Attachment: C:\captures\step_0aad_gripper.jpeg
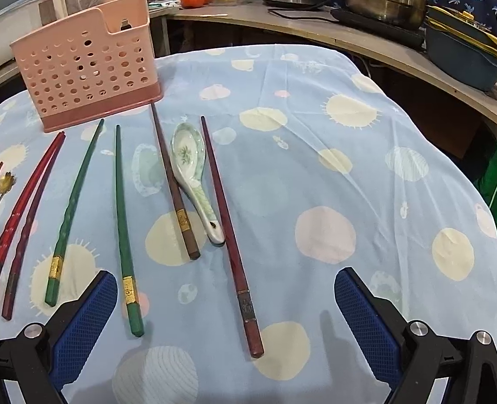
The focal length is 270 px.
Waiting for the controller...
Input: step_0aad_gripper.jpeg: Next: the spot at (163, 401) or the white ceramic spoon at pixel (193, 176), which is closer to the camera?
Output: the spot at (163, 401)
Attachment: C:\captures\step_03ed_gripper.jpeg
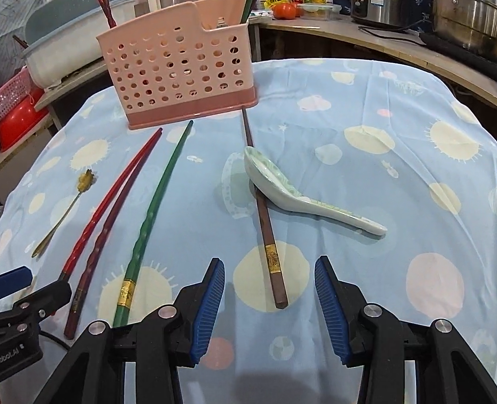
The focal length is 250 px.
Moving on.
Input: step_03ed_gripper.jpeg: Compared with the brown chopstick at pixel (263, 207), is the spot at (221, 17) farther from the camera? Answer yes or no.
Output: yes
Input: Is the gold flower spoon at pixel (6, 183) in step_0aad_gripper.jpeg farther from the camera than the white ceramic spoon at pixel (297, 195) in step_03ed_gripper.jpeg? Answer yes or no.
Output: yes
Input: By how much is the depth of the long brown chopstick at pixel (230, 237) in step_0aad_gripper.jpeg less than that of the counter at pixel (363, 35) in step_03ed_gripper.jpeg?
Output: 33.6 centimeters
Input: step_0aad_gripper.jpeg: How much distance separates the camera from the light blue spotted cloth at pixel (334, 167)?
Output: ~22.8 centimeters
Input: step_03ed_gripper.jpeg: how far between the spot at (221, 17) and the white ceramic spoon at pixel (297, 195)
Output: ~25.3 centimeters
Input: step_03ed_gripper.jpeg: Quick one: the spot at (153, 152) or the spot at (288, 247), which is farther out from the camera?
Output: the spot at (153, 152)
